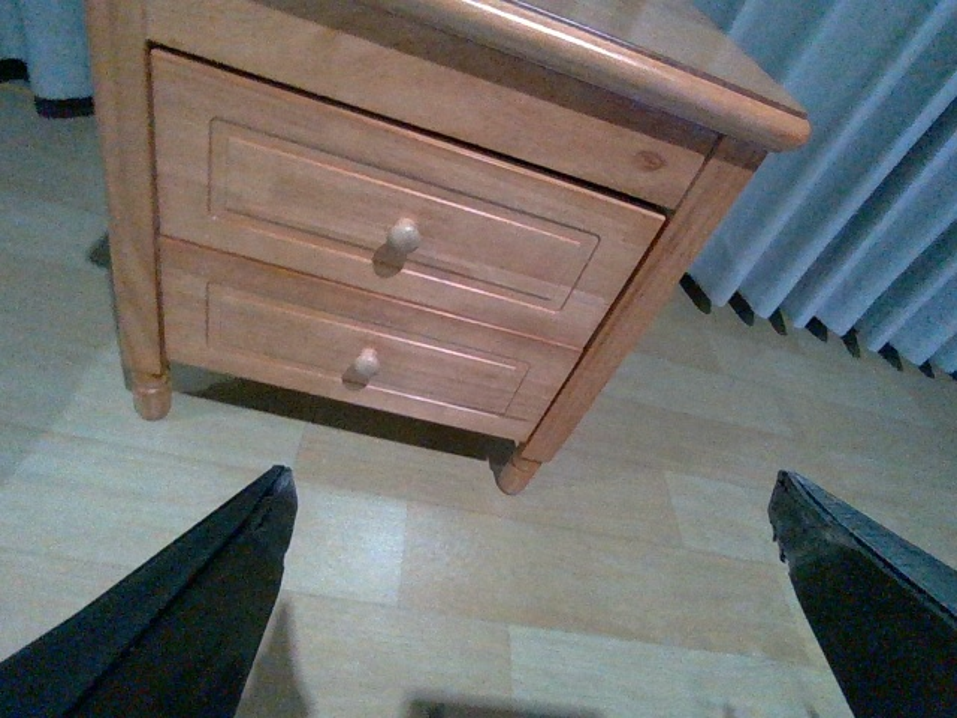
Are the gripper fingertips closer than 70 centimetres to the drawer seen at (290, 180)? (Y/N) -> Y
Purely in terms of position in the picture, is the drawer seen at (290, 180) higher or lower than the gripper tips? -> higher
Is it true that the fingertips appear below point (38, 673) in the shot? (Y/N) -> N
